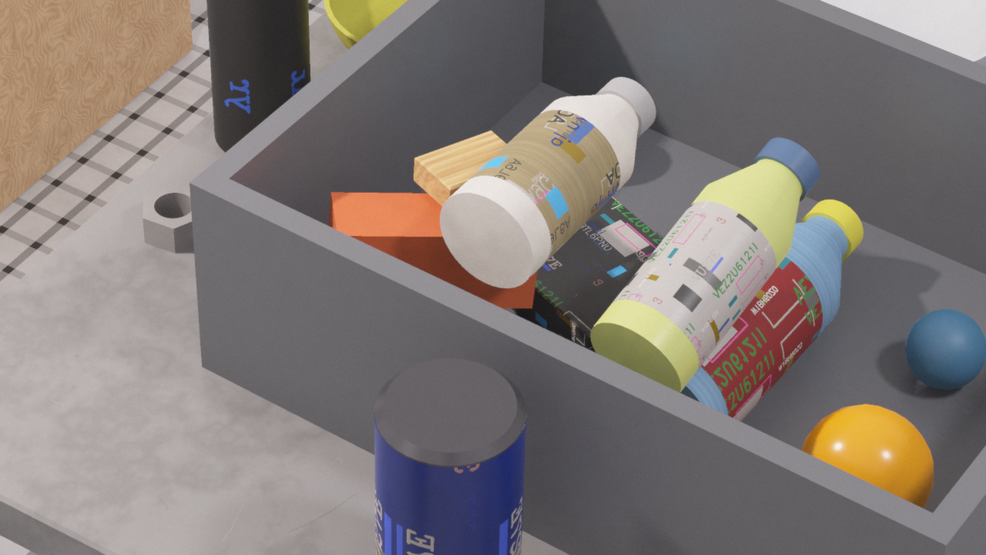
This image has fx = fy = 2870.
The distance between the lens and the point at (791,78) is 1.49 m.
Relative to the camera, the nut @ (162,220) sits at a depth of 1.49 m.
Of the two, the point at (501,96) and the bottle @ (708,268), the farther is the point at (501,96).
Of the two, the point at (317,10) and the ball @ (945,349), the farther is the point at (317,10).
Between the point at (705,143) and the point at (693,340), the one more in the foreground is the point at (693,340).
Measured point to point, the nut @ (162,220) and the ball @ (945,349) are 0.41 m apart.
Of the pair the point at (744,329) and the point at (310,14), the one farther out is the point at (310,14).
